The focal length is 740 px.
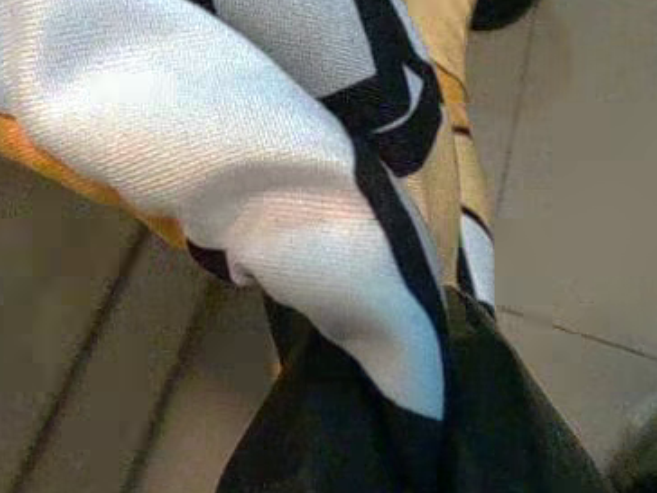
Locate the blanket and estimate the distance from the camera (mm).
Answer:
(195, 85), 65 mm

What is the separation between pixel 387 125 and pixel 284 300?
20 millimetres

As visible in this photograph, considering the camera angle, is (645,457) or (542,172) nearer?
(645,457)

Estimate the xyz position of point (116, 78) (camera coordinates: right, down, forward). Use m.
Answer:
(-0.019, -0.015, 0.066)

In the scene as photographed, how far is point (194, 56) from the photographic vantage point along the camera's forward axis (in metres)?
0.065

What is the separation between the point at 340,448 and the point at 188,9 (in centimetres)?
4.1

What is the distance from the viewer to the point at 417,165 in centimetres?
7.5

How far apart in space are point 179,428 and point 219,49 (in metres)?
0.618

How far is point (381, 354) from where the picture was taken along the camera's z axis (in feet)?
0.218

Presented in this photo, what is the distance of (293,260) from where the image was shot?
6.5cm

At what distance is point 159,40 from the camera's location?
0.216 ft

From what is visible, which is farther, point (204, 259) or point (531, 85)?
point (531, 85)

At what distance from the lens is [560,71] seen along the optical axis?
2.890 ft

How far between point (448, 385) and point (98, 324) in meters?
0.354

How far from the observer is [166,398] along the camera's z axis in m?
0.655

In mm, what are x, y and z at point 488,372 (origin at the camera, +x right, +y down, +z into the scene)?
(15, 12, 69)

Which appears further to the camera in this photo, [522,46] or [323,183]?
[522,46]

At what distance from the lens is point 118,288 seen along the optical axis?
41.0 centimetres
